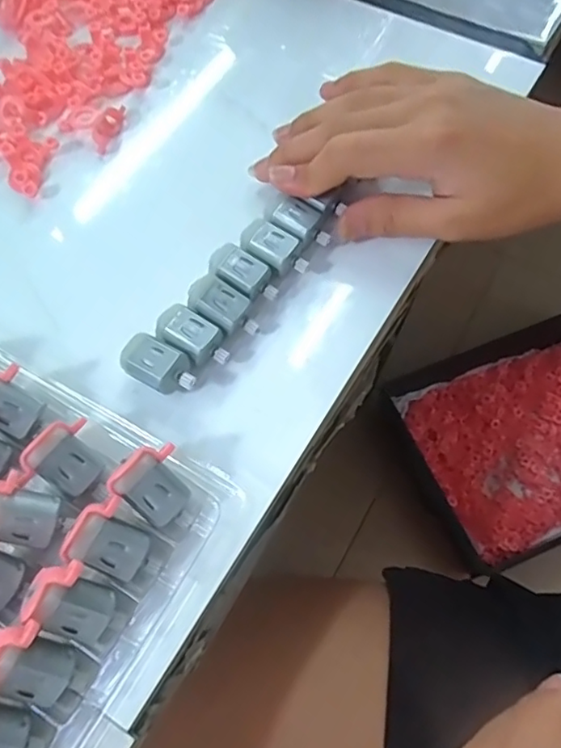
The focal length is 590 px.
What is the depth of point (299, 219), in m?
0.279
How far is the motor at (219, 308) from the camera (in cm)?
26.6
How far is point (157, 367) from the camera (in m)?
0.243
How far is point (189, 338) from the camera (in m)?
0.253
